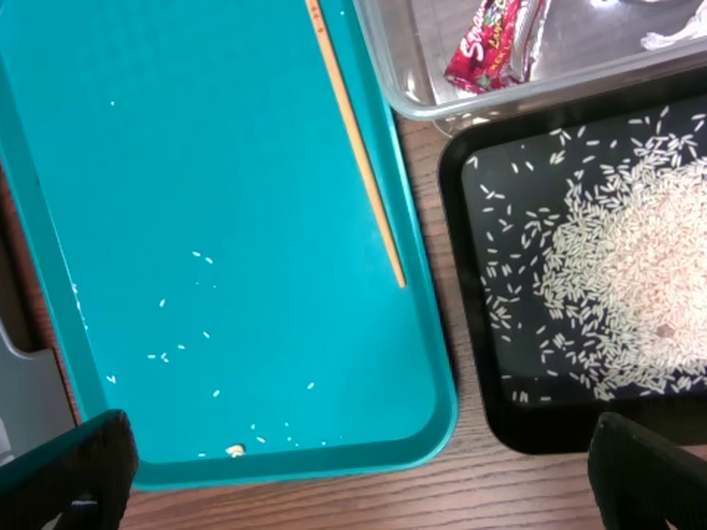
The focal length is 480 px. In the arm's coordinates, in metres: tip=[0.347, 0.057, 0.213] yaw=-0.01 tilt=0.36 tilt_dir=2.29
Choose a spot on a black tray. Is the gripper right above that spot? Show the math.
Black tray: pixel (703, 417)
Going straight down, the gripper lands at: (443, 264)
Offset right in the image ≈ 0.150 m
Offset up in the image ≈ -0.079 m
Image right, in the arm's axes = (cos(yaw), sin(yaw)) = (cos(-0.01), sin(-0.01)) = (1.000, -0.010)
Image up, in the arm's axes = (-sin(yaw), cos(yaw)) = (0.010, 1.000)
Move = offset right × image right + offset up × image up = 0.150 × (1.000, -0.010) + (-0.079) × (0.010, 1.000) = (0.149, -0.081) m
Target = tip + move = (0.347, 0.057) + (0.149, -0.081) = (0.496, -0.024) m
Length of the move = √(0.149² + (-0.081)²) = 0.170 m
Lined up (within 0.02 m)? 0.170 ≥ 0.02, so no
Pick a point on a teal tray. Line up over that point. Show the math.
Teal tray: pixel (173, 142)
Going straight down, the gripper lands at: (443, 264)
Offset right in the image ≈ -0.193 m
Offset up in the image ≈ 0.078 m
Image right, in the arm's axes = (cos(yaw), sin(yaw)) = (cos(-0.01), sin(-0.01)) = (1.000, -0.010)
Image up, in the arm's axes = (-sin(yaw), cos(yaw)) = (0.010, 1.000)
Move = offset right × image right + offset up × image up = -0.193 × (1.000, -0.010) + 0.078 × (0.010, 1.000) = (-0.192, 0.080) m
Target = tip + move = (0.347, 0.057) + (-0.192, 0.080) = (0.155, 0.137) m
Length of the move = √((-0.192)² + 0.080²) = 0.208 m
Already lined up (within 0.02 m)? 0.208 ≥ 0.02, so no
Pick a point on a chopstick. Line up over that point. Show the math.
Chopstick: pixel (339, 87)
Going straight down, the gripper lands at: (443, 264)
Offset right in the image ≈ -0.068 m
Offset up in the image ≈ 0.109 m
Image right, in the arm's axes = (cos(yaw), sin(yaw)) = (cos(-0.01), sin(-0.01)) = (1.000, -0.010)
Image up, in the arm's axes = (-sin(yaw), cos(yaw)) = (0.010, 1.000)
Move = offset right × image right + offset up × image up = -0.068 × (1.000, -0.010) + 0.109 × (0.010, 1.000) = (-0.067, 0.110) m
Target = tip + move = (0.347, 0.057) + (-0.067, 0.110) = (0.280, 0.167) m
Length of the move = √((-0.067)² + 0.110²) = 0.129 m
Already lined up (within 0.02 m)? 0.129 ≥ 0.02, so no
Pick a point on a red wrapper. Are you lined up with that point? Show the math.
Red wrapper: pixel (483, 71)
Going straight down, the gripper lands at: (443, 264)
Offset right in the image ≈ 0.020 m
Offset up in the image ≈ 0.111 m
Image right, in the arm's axes = (cos(yaw), sin(yaw)) = (cos(-0.01), sin(-0.01)) = (1.000, -0.010)
Image up, in the arm's axes = (-sin(yaw), cos(yaw)) = (0.010, 1.000)
Move = offset right × image right + offset up × image up = 0.020 × (1.000, -0.010) + 0.111 × (0.010, 1.000) = (0.021, 0.111) m
Target = tip + move = (0.347, 0.057) + (0.021, 0.111) = (0.368, 0.168) m
Length of the move = √(0.021² + 0.111²) = 0.113 m
Lined up (within 0.02 m)? 0.113 ≥ 0.02, so no
